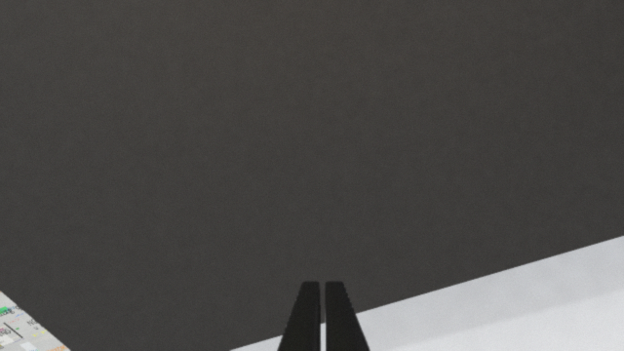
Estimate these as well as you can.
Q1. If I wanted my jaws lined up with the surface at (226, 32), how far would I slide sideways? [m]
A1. Left 0.061 m

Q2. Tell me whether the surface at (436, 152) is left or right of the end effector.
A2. Right

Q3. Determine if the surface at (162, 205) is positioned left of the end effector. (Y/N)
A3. Y

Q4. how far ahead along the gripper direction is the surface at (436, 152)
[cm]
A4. 24.7 cm

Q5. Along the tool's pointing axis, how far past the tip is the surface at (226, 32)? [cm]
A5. 25.0 cm

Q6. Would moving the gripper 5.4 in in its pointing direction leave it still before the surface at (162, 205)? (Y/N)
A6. Y

